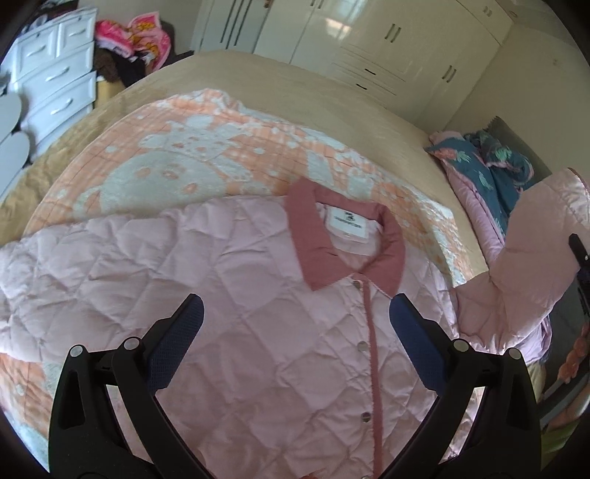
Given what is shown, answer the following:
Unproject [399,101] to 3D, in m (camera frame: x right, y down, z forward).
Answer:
(1.167, -1.485, 2.013)

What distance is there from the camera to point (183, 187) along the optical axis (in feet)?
1.071

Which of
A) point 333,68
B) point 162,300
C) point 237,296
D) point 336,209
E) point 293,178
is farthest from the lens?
point 333,68

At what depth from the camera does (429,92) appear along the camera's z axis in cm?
183.3

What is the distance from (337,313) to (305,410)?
0.439 ft

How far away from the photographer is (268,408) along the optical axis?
0.181m

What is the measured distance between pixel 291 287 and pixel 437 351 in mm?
228

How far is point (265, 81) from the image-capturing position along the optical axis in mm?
766

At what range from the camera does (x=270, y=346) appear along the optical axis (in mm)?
226

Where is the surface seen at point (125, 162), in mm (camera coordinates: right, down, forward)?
(-294, -126, 299)

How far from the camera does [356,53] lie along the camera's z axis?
1670 mm

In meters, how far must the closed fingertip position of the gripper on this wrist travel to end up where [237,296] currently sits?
0.133

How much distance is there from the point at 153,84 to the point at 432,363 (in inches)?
32.59

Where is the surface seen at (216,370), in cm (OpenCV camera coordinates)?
(-7.7, 13.3, 18.5)

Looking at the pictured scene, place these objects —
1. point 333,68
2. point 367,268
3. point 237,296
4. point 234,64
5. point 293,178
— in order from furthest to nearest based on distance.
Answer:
point 333,68, point 234,64, point 293,178, point 367,268, point 237,296

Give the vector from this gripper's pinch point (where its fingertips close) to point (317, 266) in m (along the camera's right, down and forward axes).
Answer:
(0.031, 0.007, 0.176)

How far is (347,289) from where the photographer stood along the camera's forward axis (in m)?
0.310

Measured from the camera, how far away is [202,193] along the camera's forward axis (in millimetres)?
336

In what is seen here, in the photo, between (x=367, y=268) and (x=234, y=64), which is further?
(x=234, y=64)

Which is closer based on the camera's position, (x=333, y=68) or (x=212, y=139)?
(x=212, y=139)

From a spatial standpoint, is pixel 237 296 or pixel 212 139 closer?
pixel 237 296

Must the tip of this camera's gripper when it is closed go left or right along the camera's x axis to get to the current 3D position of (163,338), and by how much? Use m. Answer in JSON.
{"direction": "left", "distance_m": 0.049}

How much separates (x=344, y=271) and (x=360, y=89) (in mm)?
2401

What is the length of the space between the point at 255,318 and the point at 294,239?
123mm

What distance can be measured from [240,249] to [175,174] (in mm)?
185

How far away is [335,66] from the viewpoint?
1.823m

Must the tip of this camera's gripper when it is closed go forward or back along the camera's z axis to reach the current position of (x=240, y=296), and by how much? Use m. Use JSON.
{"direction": "forward", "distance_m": 0.114}
